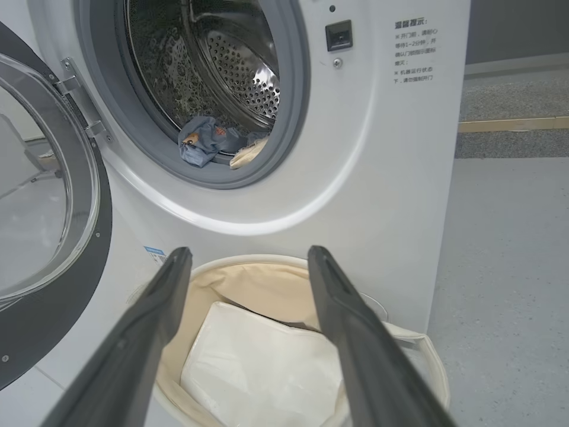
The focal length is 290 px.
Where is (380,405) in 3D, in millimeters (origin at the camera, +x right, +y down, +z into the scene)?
(20, 41, 61)

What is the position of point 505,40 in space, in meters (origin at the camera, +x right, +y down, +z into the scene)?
(0.759, -0.598, 1.108)

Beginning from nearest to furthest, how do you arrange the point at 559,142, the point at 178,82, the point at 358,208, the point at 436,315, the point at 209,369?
the point at 358,208 → the point at 209,369 → the point at 436,315 → the point at 178,82 → the point at 559,142

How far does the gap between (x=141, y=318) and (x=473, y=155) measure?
1.093 meters

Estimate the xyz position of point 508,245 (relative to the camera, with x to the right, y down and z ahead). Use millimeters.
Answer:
(488, 71, 683)

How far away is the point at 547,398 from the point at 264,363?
42.9 centimetres

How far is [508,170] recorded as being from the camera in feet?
2.911

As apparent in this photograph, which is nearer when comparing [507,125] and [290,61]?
[290,61]

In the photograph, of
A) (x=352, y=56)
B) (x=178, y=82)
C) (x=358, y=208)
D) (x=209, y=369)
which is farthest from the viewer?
(x=178, y=82)

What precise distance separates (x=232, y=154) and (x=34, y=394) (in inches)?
28.32

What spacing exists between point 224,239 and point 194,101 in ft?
1.367

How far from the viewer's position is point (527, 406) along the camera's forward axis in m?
0.434

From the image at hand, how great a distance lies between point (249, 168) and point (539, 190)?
2.583 feet

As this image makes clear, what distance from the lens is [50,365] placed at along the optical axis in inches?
24.98

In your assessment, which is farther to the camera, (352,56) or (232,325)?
(232,325)

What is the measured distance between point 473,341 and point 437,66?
482 mm

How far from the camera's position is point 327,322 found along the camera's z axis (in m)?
0.089

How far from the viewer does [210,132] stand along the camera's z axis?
0.553m

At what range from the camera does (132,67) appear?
49.0cm

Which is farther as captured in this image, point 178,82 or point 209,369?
point 178,82

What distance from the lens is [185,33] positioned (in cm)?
74.6

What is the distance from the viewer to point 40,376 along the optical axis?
24.02 inches

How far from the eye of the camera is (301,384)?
442 millimetres
